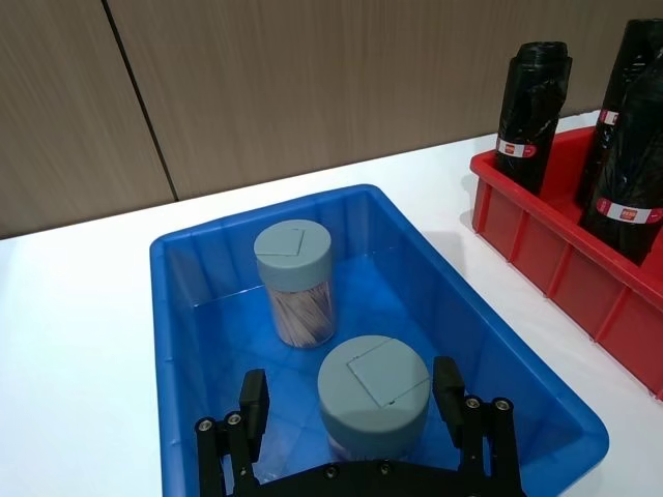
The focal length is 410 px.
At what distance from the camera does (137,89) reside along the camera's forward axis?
387 millimetres

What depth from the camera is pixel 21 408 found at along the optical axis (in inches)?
10.40

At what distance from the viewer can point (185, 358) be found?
224 millimetres

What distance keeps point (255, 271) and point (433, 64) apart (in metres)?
0.324

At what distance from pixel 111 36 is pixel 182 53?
60 millimetres

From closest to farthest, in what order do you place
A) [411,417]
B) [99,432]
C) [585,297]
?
[411,417]
[99,432]
[585,297]

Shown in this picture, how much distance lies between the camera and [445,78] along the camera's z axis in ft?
1.593

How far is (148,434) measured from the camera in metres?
0.246

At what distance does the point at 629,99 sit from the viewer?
0.713 ft

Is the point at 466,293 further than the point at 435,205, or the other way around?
the point at 435,205

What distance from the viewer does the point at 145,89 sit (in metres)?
0.386

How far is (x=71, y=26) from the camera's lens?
34.2 centimetres

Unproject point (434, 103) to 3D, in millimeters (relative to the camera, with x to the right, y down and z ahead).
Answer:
(124, -171, 500)

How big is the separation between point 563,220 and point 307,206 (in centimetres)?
17.9

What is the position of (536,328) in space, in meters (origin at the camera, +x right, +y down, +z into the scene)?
(0.146, 0.062, 0.293)

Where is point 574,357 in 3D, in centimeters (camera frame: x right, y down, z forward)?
(16.2, 7.7, 27.2)

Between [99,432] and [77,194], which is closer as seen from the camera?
[99,432]

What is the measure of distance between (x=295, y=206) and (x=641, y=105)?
0.217 metres

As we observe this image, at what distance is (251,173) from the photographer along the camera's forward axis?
469 millimetres

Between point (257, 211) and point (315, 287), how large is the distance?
87 millimetres

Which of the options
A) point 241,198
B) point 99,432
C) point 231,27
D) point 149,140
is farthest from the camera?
point 241,198

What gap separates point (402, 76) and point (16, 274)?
0.441m

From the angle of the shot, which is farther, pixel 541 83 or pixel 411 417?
pixel 541 83
